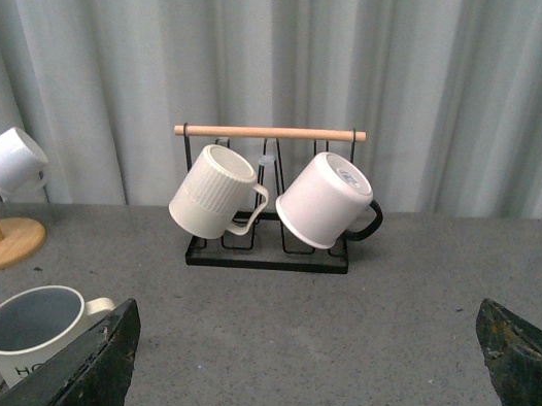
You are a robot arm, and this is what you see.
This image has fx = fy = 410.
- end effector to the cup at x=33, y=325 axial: 8.3 inches
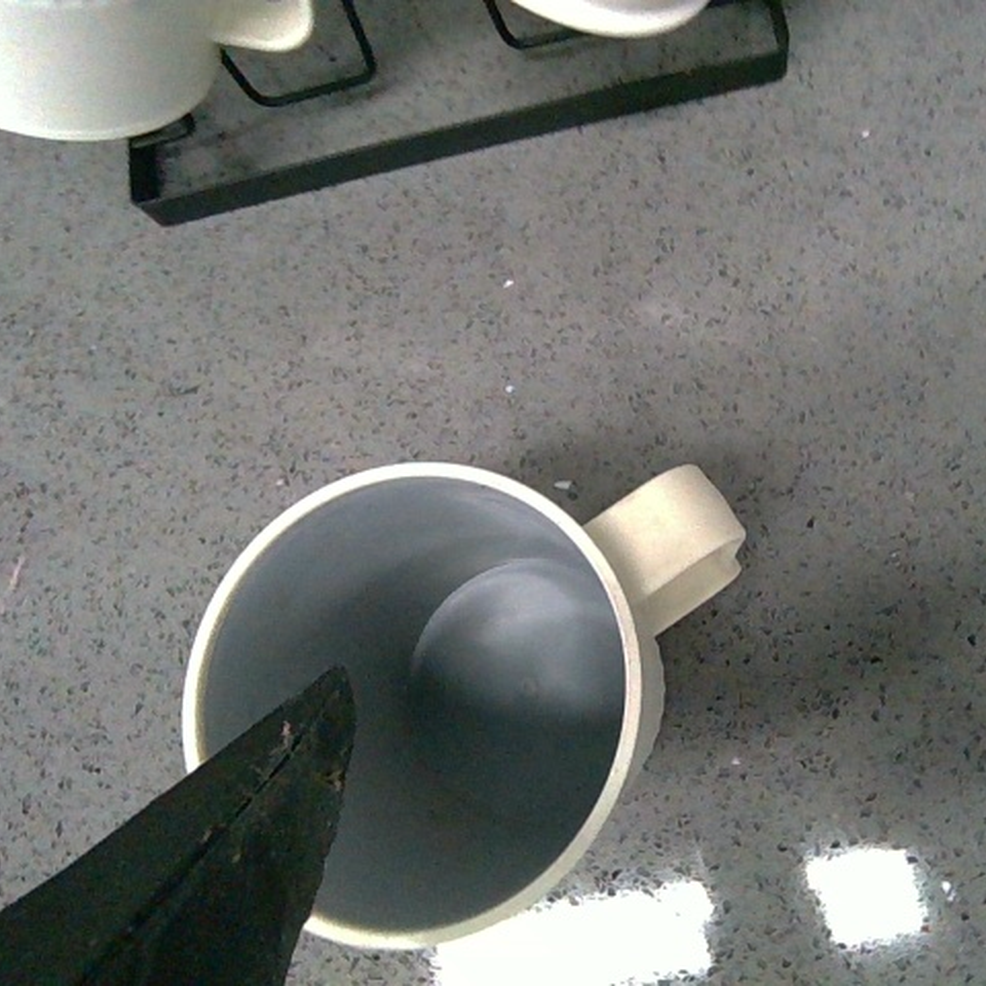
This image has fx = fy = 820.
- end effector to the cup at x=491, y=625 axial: 4.4 inches
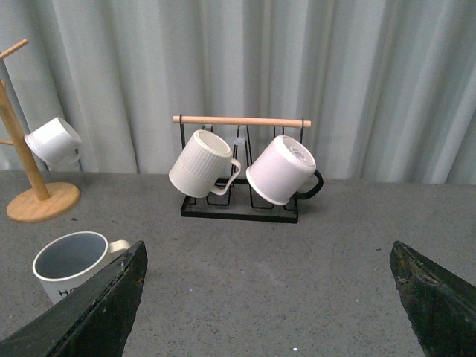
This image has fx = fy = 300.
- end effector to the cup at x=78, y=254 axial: 8.5 inches
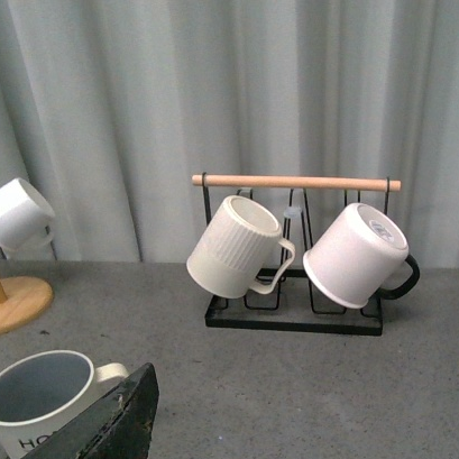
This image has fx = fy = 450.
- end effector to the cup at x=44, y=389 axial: 8.4 inches
